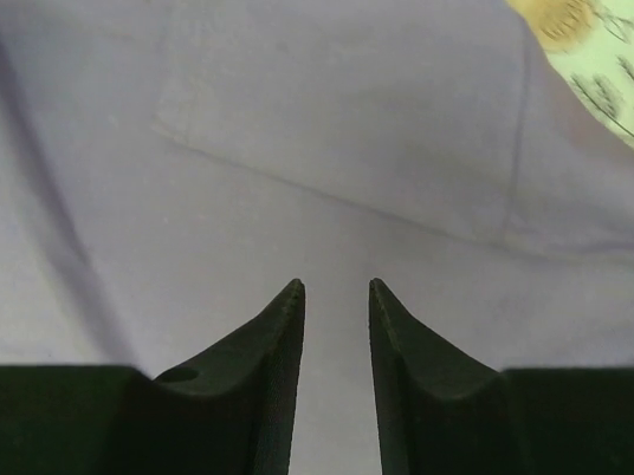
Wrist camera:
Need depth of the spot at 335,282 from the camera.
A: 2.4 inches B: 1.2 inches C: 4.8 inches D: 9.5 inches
D
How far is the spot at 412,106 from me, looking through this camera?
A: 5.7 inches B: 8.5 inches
B
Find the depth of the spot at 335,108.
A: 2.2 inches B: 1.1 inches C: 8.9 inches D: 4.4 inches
C
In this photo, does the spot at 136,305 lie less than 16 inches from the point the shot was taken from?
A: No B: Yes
B
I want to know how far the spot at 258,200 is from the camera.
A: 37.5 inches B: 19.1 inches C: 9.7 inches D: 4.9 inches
C
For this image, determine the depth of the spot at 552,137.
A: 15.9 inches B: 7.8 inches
B
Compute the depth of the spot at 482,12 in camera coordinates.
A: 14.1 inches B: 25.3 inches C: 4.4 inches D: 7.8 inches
D
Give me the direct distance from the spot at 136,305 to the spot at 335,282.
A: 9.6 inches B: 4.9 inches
B
